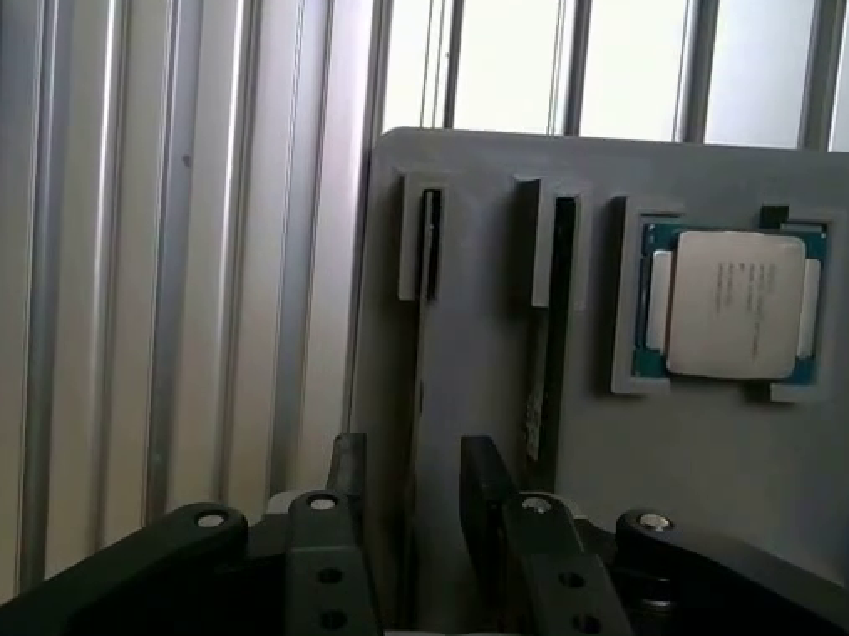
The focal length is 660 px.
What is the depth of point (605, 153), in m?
0.199
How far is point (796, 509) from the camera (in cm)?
20.5
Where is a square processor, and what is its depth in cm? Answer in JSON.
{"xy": [727, 300], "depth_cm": 18.7}
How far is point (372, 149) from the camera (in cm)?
20.3
